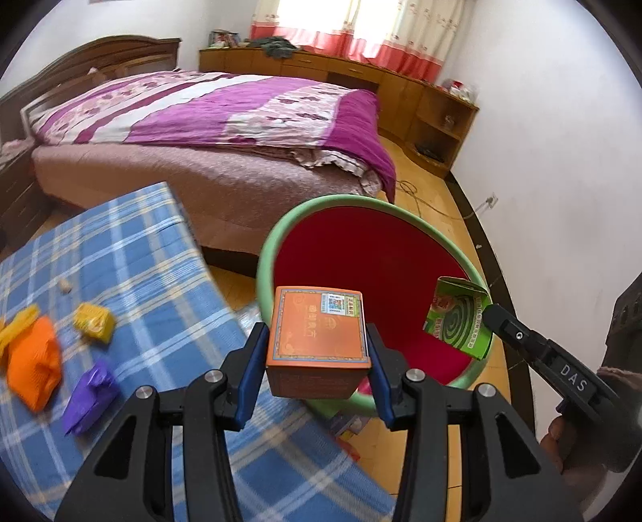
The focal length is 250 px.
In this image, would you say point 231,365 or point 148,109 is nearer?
point 231,365

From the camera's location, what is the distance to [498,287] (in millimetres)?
1074

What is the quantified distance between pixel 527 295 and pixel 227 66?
3.549m

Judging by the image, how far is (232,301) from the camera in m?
0.806

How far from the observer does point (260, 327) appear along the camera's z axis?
0.109m

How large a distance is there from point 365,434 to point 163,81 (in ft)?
8.136

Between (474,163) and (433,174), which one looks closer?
(474,163)

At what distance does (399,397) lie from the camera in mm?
70

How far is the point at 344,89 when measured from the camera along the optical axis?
1453 millimetres

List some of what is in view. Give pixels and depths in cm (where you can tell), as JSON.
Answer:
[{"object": "purple quilt", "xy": [257, 108]}, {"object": "curtains", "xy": [353, 28]}, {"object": "bed", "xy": [209, 133], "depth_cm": 58.4}]

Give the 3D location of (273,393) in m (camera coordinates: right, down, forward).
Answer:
(-0.024, 0.067, 0.116)

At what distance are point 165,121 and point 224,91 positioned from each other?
62.9 centimetres

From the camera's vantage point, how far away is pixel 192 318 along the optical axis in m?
0.189

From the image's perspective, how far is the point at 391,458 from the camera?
544mm

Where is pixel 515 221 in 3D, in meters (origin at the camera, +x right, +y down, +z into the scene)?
(1.094, -0.242, 1.029)

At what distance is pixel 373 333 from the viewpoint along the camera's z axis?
4.20 inches

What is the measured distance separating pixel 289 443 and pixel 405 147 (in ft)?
8.616
